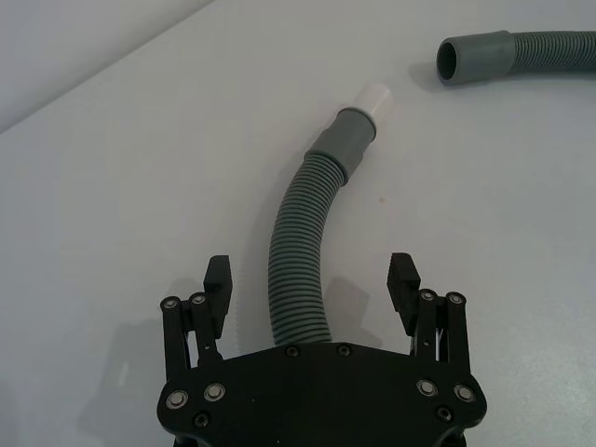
Query: Give me the depth of pixel 237,268.
[1] 32 centimeters
[2] 18 centimeters
[3] 57 centimeters
[4] 101 centimeters
Result: 2
Query: Distance of pixel 334,422 from the lens?
[1] 6 centimeters
[2] 3 centimeters
[3] 9 centimeters
[4] 4 centimeters
Result: 3
Query: What is the distance between the camera and pixel 513,291?
[1] 11 centimeters
[2] 18 centimeters
[3] 4 centimeters
[4] 7 centimeters
Result: 2
Query: For this image, determine the depth of pixel 379,319.
[1] 34 centimeters
[2] 9 centimeters
[3] 17 centimeters
Result: 3
Query: Pixel 334,422 to pixel 426,428, how far?
[1] 1 centimeter
[2] 2 centimeters
Result: 2
